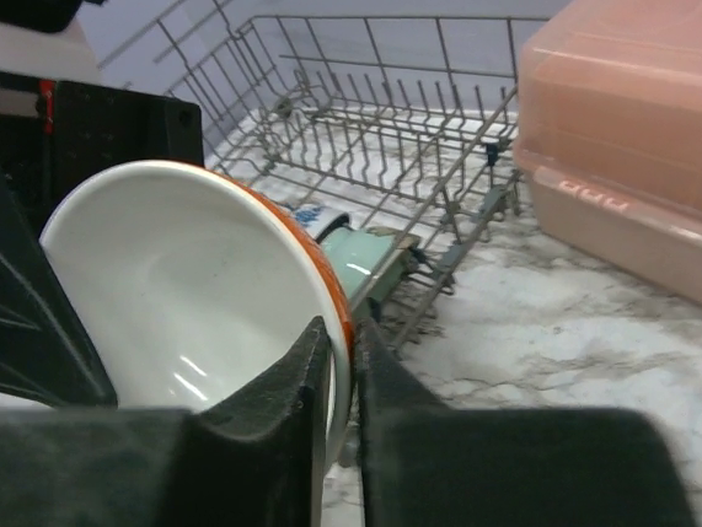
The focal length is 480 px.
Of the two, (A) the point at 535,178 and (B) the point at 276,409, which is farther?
(A) the point at 535,178

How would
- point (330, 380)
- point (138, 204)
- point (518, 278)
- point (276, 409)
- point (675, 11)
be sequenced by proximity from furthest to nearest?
point (518, 278)
point (675, 11)
point (138, 204)
point (330, 380)
point (276, 409)

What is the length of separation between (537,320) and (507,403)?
87mm

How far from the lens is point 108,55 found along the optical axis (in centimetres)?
73.1

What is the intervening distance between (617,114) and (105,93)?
0.31 meters

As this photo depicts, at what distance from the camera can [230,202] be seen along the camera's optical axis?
0.480 feet

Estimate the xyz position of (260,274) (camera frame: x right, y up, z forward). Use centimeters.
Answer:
(-3.0, -0.4, 16.3)

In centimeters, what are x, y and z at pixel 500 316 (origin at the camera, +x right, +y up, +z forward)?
(14.5, -5.1, 46.2)

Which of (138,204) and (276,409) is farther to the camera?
(138,204)

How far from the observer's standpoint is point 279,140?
2.654 ft

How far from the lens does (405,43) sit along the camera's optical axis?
2.051 feet

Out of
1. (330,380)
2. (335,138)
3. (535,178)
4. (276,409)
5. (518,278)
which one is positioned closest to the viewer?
(276,409)

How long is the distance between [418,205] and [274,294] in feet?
1.50

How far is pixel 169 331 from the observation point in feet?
0.58

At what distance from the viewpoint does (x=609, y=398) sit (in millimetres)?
380

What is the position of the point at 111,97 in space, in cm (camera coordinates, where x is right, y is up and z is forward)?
(-10.0, 6.9, 20.2)

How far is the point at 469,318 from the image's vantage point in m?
0.47

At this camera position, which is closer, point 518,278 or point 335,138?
point 518,278

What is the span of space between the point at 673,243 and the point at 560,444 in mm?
397

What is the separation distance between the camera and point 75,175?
0.644 ft

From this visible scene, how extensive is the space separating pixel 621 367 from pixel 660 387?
0.102 feet

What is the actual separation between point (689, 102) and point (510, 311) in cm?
23.4

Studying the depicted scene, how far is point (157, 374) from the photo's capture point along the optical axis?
174mm
